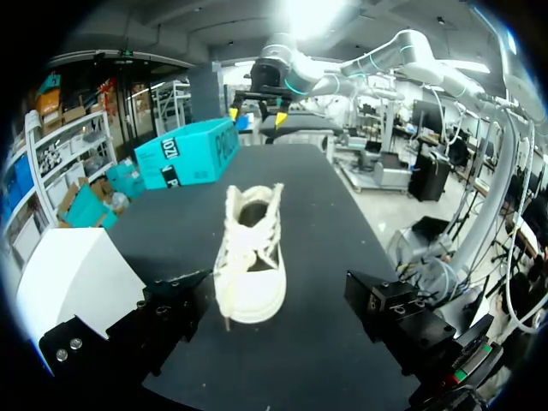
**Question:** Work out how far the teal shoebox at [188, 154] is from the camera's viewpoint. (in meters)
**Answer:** 0.459 m from the camera.

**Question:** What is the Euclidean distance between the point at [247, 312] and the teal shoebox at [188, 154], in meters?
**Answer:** Roughly 0.450 m in a straight line.

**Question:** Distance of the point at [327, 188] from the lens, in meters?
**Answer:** It's about 0.478 m away.

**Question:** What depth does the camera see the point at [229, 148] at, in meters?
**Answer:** About 0.643 m.

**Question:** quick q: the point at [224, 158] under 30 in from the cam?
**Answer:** yep

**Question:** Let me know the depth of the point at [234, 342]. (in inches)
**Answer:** Somewhere near 6.7 in.

